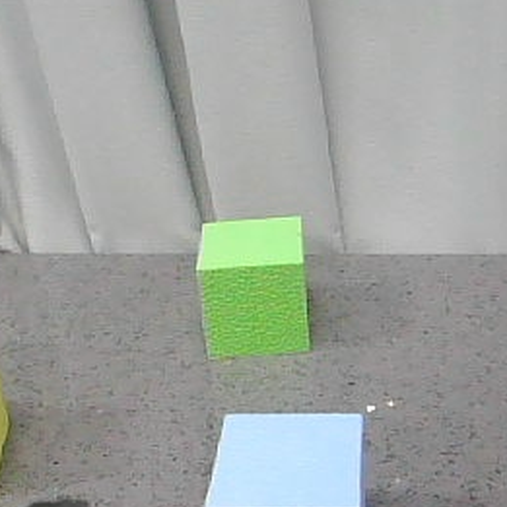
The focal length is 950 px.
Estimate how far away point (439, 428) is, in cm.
49.0
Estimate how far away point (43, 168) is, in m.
0.668
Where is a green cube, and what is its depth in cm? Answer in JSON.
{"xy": [251, 261], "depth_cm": 53.0}
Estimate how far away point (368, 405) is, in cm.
51.2
